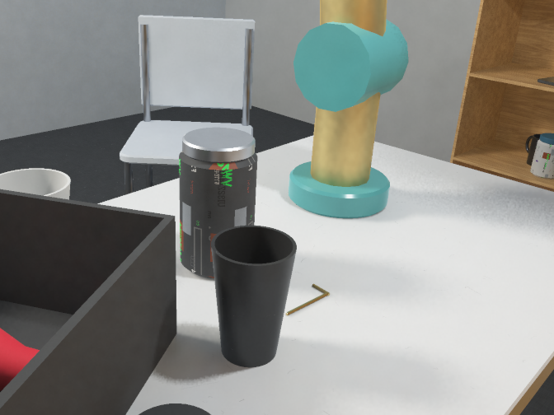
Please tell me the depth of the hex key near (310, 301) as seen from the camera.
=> 0.600 m
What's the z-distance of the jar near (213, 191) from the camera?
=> 0.586 m
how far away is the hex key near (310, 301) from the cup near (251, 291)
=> 0.147 m
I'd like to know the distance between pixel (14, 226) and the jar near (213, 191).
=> 0.188 m
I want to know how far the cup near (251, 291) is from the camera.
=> 0.465 m
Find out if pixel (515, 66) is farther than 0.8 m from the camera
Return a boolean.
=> True
